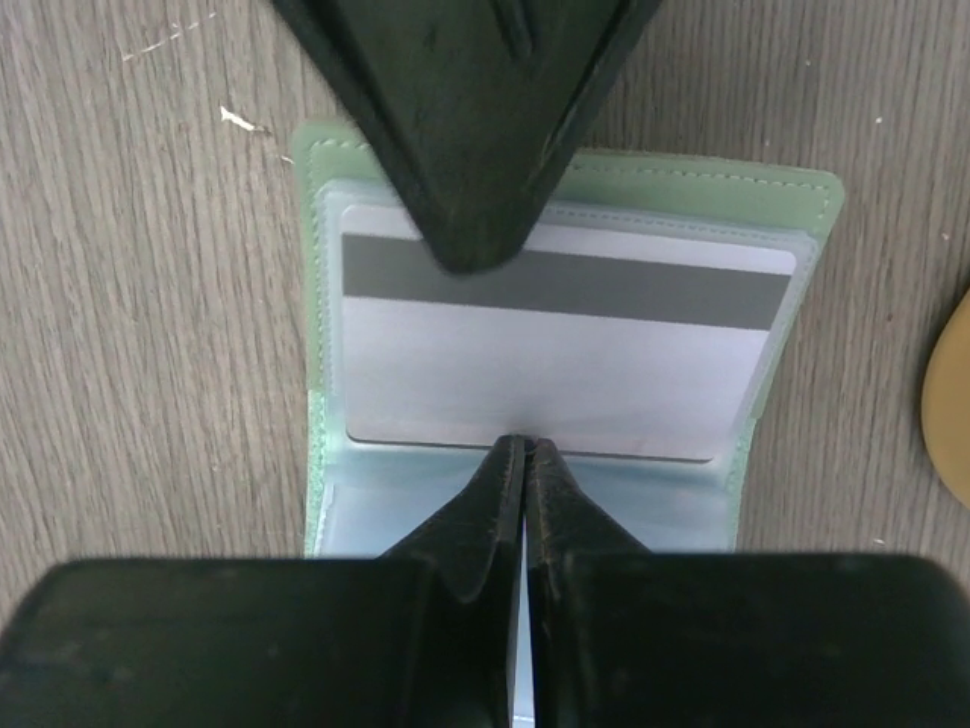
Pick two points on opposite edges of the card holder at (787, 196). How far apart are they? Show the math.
True size: about 10.8 cm
Edge pixels: (308, 338), (787, 338)
Size in the image = 787 - 308 = 479 px
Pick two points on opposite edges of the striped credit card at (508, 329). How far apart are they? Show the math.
True size: about 9.4 cm
Edge pixels: (341, 320), (765, 345)
Size in the image = sqrt((765 - 341)^2 + (345 - 320)^2) = 425 px
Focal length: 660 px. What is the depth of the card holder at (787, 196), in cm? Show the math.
Distance = focal length * true size / size in the image = 660 * 10.8 / 479 = 14.9 cm
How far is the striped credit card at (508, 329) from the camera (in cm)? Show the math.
Distance = focal length * true size / size in the image = 660 * 9.4 / 425 = 14.6 cm
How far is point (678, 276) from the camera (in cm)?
14.2
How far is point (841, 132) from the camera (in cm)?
14.3
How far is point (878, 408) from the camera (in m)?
0.163
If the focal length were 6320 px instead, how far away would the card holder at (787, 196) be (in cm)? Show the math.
Distance = focal length * true size / size in the image = 6320 * 10.8 / 479 = 142.5 cm
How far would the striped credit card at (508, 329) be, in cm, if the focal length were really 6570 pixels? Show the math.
Distance = focal length * true size / size in the image = 6570 * 9.4 / 425 = 145.3 cm
